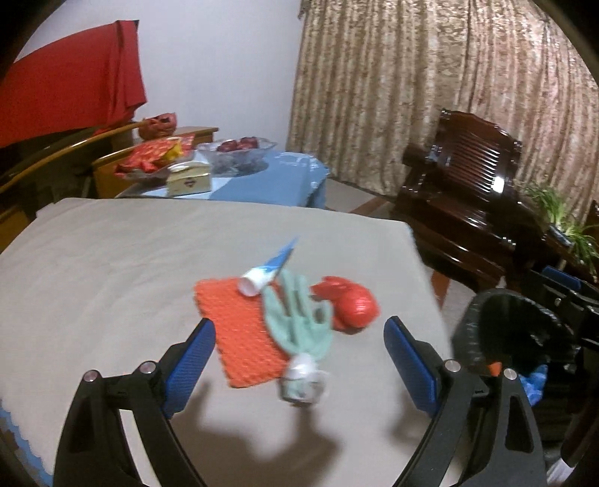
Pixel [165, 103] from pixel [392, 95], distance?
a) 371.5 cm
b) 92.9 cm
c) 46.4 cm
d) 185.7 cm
d
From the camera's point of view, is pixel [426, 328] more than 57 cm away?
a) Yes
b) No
b
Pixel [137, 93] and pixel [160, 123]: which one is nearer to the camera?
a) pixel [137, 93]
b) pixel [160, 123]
a
